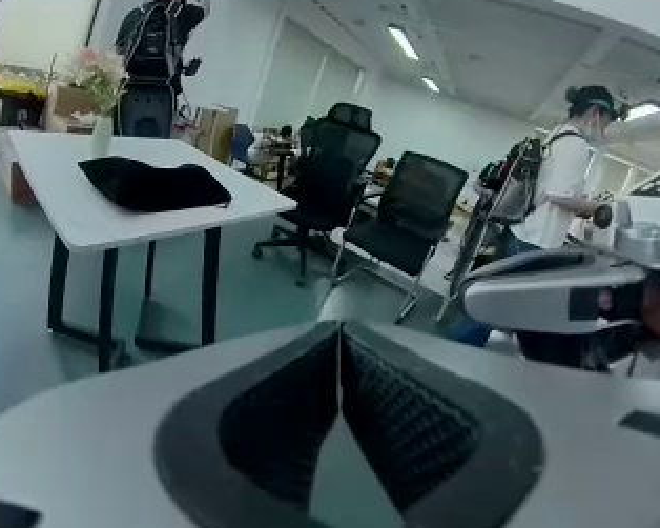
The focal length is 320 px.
pixel (524, 15) depth (from camera): 2.1 m
extra depth of pixel (341, 215) over pixel (120, 226): 1.5 m
more remote of pixel (328, 34) and pixel (236, 234): pixel (328, 34)
greater camera distance (pixel (131, 272), pixel (440, 49)): pixel (440, 49)
real distance pixel (120, 226) to pixel (341, 215): 1.6 m
point-to-point distance pixel (236, 234)–pixel (524, 15): 3.4 m
